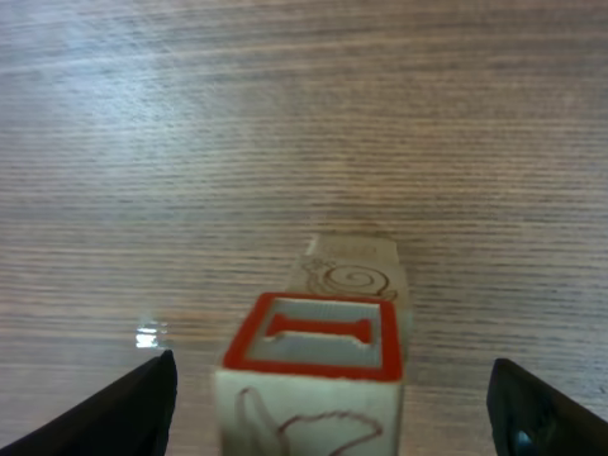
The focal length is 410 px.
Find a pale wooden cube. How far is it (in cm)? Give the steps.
Pixel: (308, 375)
Opposite edges: (215, 374), (402, 374)
Apparent size = 402 - 215 = 187 px
Physical size ≈ 3.1 cm
Distance from the camera = focal length * physical size / apparent size = 410 * 3.1 / 187 = 6.8 cm
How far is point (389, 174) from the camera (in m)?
0.145
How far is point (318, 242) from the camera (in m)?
0.149
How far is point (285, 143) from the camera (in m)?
0.147
